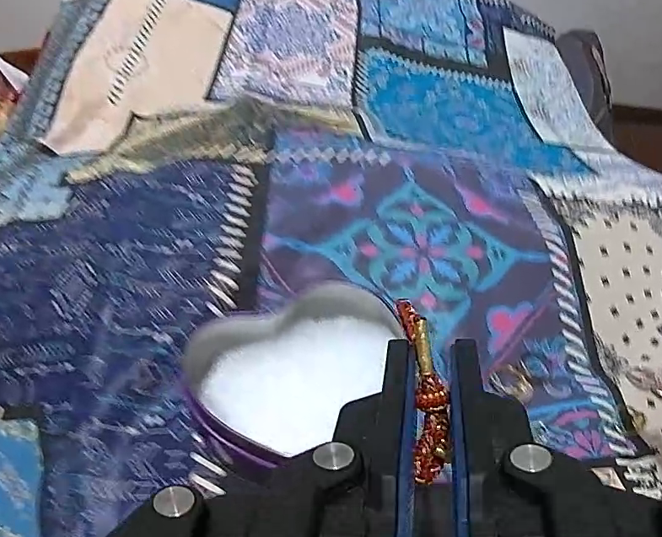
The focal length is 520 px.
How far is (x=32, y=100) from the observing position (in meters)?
0.476

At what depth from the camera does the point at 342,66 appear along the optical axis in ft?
1.991

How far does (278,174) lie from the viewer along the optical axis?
338mm

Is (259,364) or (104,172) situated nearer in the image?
(259,364)

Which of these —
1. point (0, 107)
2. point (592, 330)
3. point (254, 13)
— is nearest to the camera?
point (592, 330)

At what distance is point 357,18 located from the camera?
2.163 ft

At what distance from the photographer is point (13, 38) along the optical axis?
1263mm

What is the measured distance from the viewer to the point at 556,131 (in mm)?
605

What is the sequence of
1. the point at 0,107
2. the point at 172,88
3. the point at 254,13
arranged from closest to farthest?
the point at 172,88, the point at 254,13, the point at 0,107

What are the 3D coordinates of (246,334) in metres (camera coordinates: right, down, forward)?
(-0.038, 0.029, 0.230)

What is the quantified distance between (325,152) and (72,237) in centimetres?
18.5

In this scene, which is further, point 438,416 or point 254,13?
point 254,13

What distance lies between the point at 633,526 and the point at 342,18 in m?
0.709

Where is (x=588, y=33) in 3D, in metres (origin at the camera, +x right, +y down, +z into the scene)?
(0.806, -0.761, 1.392)

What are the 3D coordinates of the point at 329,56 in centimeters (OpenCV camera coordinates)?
(-0.9, -26.2, 61.1)

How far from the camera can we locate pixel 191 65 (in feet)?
1.856

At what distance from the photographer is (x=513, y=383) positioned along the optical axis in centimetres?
25.8

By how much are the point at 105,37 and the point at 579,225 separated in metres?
0.539

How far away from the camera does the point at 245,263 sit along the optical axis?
0.279m

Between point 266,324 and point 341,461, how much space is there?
0.515ft

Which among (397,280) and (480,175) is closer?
(397,280)

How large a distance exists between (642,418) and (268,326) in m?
0.206

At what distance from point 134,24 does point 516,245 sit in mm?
516
